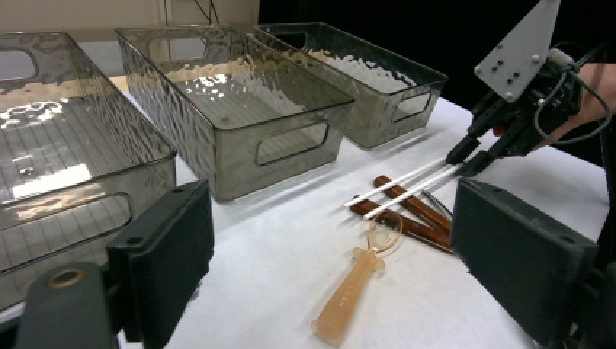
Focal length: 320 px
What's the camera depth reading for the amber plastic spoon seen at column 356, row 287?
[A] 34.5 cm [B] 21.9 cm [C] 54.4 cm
[B]
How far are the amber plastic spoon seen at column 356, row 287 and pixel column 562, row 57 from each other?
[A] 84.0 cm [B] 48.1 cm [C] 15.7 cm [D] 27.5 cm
[D]
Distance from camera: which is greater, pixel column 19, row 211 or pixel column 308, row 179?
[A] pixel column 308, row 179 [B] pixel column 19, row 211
[A]
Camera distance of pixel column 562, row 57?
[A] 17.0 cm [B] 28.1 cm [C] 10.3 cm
[B]
